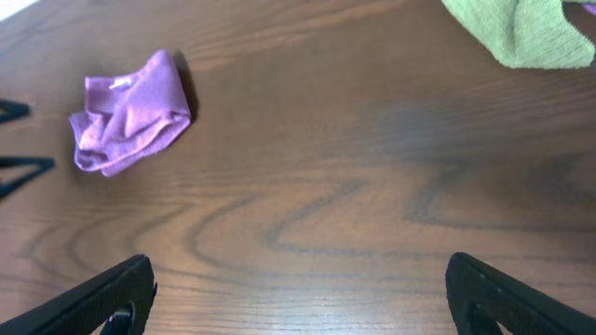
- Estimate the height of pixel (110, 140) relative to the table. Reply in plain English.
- It's 48 millimetres up.
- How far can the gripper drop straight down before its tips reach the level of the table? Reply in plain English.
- The tips are 176 millimetres up.
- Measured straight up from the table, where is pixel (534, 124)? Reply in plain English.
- It's 0 millimetres up.
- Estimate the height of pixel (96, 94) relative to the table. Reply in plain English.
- It's 55 millimetres up.
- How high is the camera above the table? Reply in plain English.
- The camera is at 269 millimetres.
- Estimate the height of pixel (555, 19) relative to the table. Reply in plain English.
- It's 30 millimetres up.
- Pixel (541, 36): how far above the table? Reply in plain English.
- It's 26 millimetres up.
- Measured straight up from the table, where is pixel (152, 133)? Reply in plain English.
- It's 31 millimetres up.
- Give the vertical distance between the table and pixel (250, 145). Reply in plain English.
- Its height is 0 millimetres.
